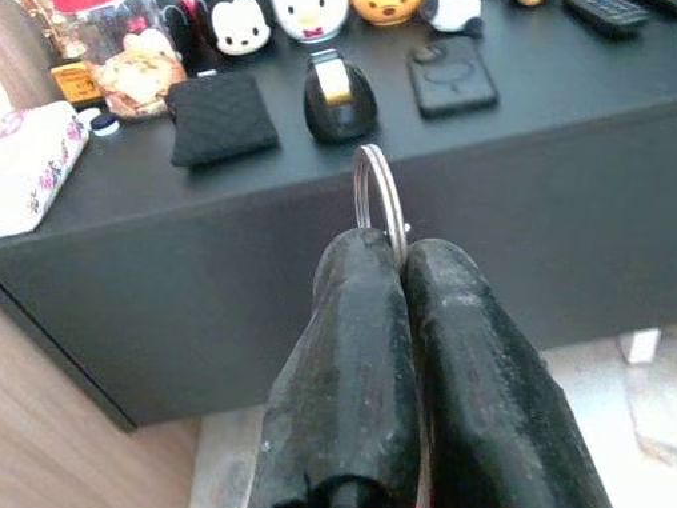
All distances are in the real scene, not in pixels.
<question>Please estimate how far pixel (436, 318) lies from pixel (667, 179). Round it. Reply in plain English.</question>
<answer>Straight-line distance, pixel (436, 318) to pixel (667, 179): 22 in.</answer>
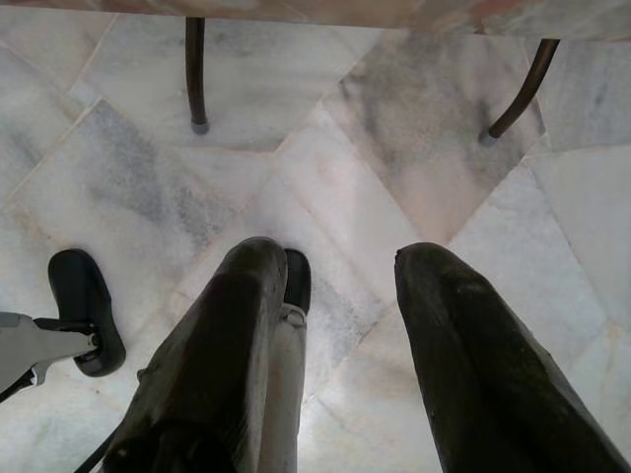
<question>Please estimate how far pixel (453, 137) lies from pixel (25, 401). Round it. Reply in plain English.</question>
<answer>Straight-line distance, pixel (453, 137) to pixel (25, 401): 31 in.</answer>
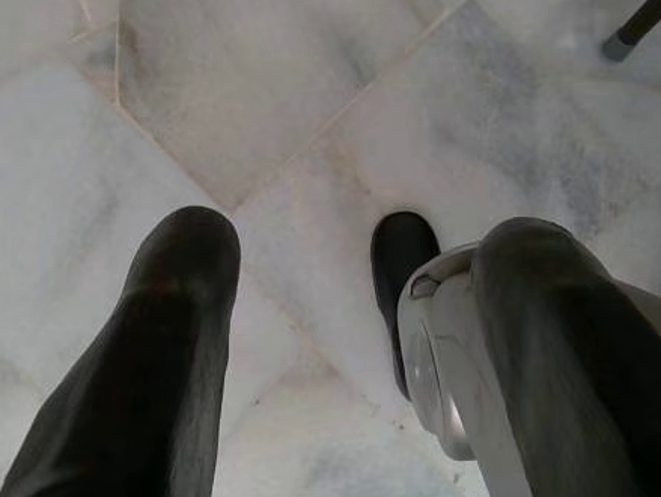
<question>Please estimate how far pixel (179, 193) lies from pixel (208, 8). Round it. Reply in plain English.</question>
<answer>Straight-line distance, pixel (179, 193) to pixel (208, 8): 8 in.</answer>
